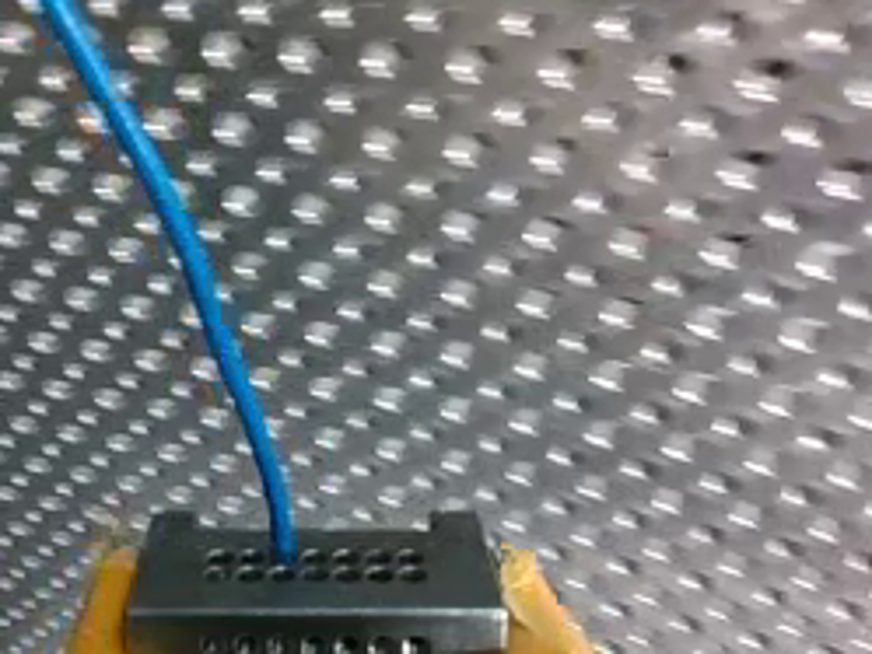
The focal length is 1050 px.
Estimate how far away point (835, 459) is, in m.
0.262
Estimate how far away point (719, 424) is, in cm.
26.7
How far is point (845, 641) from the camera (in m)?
0.301
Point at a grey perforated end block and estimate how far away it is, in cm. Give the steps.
Pixel: (365, 620)
Edges: (131, 605), (502, 605)
Apparent size = 502 - 131 = 371 px
Real size ≈ 4.0 cm
Depth = focal length · real size / apparent size = 1050 · 4.0 / 371 = 11.3 cm
